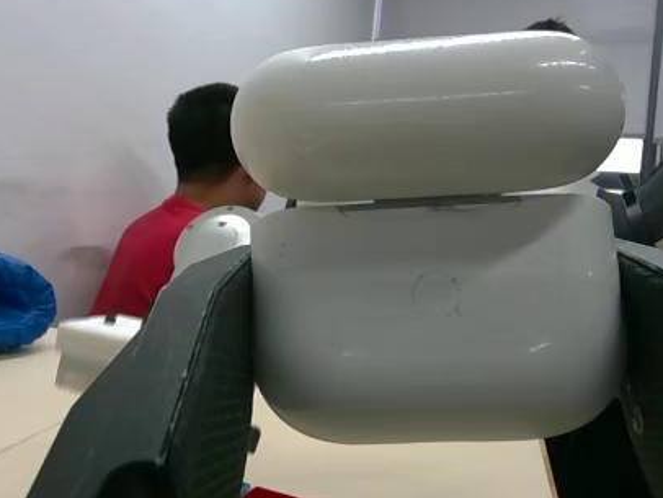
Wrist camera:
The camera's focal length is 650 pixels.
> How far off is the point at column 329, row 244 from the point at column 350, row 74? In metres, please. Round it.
0.02 meters.
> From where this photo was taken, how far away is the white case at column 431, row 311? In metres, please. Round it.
0.09 meters.
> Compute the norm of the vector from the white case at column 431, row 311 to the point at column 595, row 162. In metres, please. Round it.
0.03 meters.
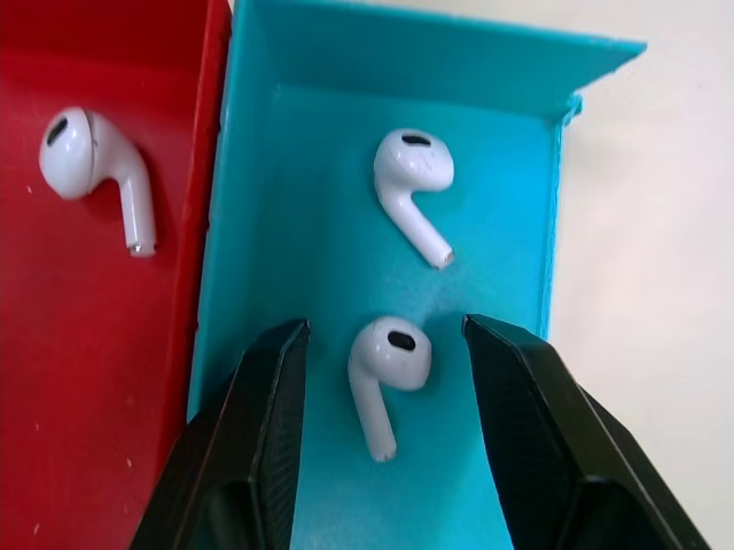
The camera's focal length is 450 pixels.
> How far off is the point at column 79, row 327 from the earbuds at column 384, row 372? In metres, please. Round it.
0.08 meters.
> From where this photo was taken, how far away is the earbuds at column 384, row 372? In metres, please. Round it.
0.10 meters.
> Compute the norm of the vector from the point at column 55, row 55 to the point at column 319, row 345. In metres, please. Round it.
0.10 meters.
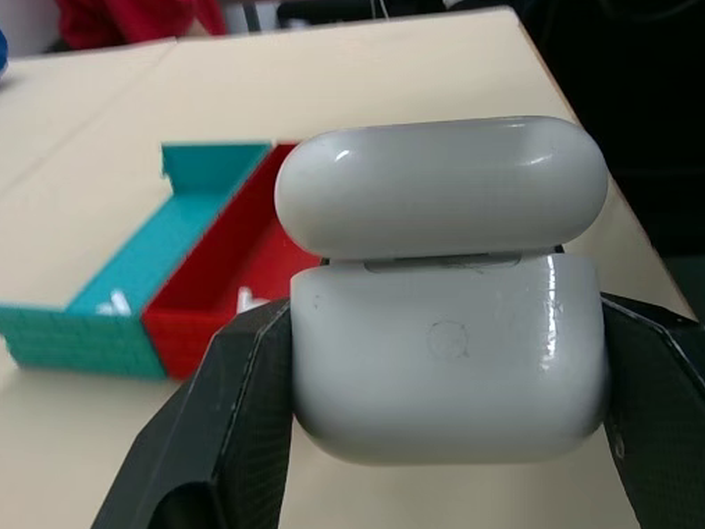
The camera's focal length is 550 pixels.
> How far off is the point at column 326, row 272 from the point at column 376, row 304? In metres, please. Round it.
0.01 meters.
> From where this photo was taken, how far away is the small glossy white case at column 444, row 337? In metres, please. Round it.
0.08 meters.
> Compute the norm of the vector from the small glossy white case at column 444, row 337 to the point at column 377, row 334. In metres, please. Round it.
0.01 meters.
